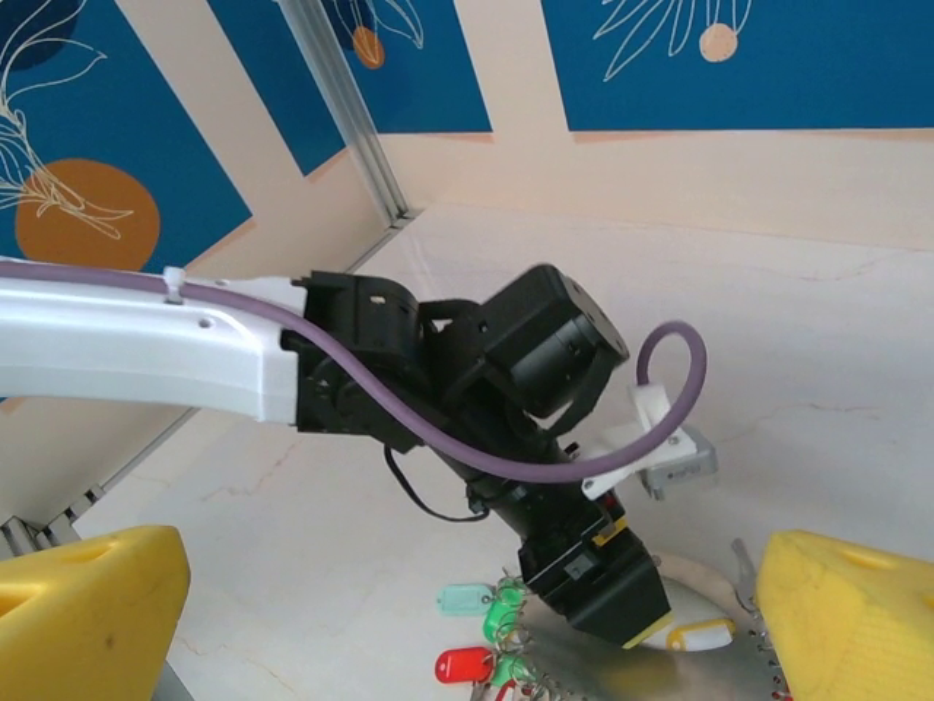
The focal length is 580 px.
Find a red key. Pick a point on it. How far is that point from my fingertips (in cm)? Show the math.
Where the fingertips would meet: pixel (472, 555), depth ≈ 9.4 cm
Red key: pixel (472, 665), depth ≈ 41.1 cm
Ahead = object depth − fingertip depth = 41.1 − 9.4 = 31.7 cm
Right of the fingertips ≈ 0.4 cm
Down from the fingertips ≈ 19.3 cm
Total distance = √(ahead² + right² + down²) = √(31.7² + 0.4² + 19.3²) = 37.1 cm
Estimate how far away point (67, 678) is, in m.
0.07
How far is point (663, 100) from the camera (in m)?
0.62
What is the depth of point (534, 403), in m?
0.30
